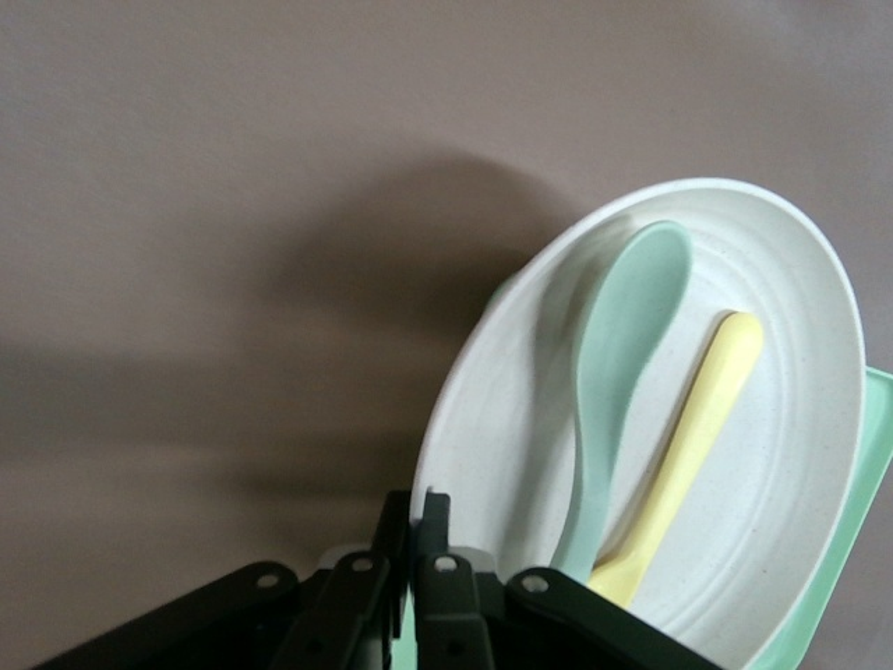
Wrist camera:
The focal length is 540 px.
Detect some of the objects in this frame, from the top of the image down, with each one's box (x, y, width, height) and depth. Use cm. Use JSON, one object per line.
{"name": "mint green spoon", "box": [551, 222, 141, 361], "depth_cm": 16.5}
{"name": "yellow utensil", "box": [587, 313, 176, 294], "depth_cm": 19.8}

